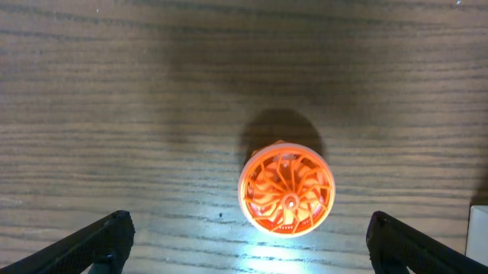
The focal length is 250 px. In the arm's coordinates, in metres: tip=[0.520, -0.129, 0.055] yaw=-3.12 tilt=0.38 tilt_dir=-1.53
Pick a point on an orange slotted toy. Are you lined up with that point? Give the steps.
Orange slotted toy: pixel (287, 186)
Spot straight below the gripper: (245, 195)
Gap right in the picture ≈ 0.021 m
Gap up in the picture ≈ 0.007 m
Picture right, in the arm's axes = (cos(yaw), sin(yaw)) = (cos(-3.12), sin(-3.12)) = (-1.000, -0.022)
Picture up, in the arm's axes = (-sin(yaw), cos(yaw)) = (0.022, -1.000)
Move = gap right × picture right + gap up × picture up = 0.021 × (-1.000, -0.022) + 0.007 × (0.022, -1.000) = (-0.021, -0.007) m
Goal = tip + move = (0.520, -0.129) + (-0.021, -0.007) = (0.499, -0.136) m
Distance to move = √((-0.021)² + (-0.007)²) = 0.022 m
Lined up (within 0.02 m)? 0.022 ≥ 0.02, so no
